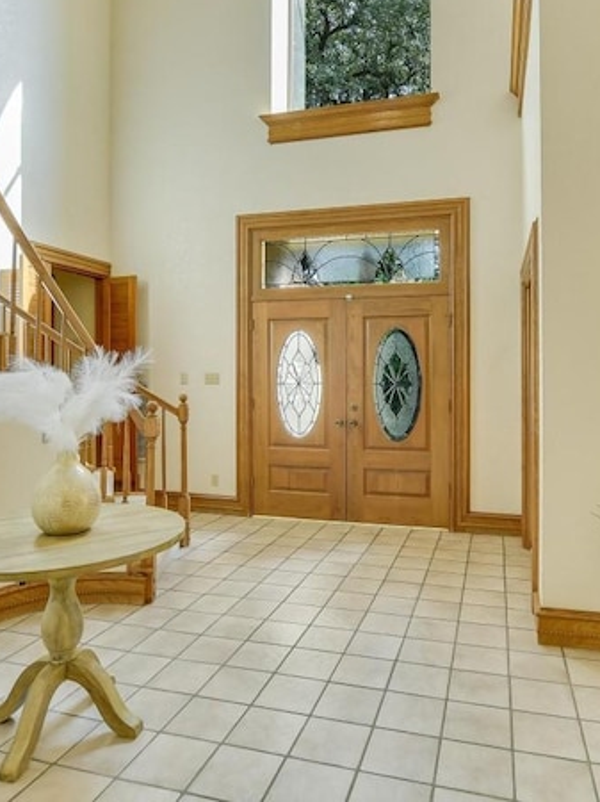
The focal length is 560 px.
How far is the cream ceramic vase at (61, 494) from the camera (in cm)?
195.0
